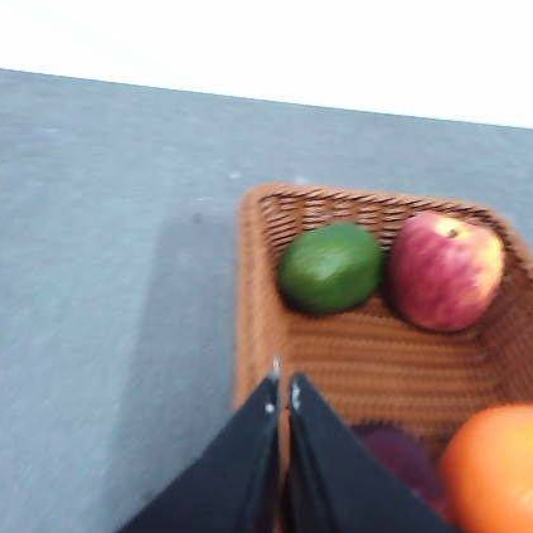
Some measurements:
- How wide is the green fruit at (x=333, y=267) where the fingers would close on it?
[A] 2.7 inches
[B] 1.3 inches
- [A]
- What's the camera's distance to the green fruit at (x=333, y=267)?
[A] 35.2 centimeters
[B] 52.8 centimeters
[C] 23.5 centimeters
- [A]
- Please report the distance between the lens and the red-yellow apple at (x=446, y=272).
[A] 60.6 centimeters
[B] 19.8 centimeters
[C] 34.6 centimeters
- [C]
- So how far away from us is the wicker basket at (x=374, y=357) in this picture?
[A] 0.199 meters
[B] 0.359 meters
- [B]
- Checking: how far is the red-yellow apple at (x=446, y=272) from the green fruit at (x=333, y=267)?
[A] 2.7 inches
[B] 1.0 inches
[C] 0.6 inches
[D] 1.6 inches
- [A]
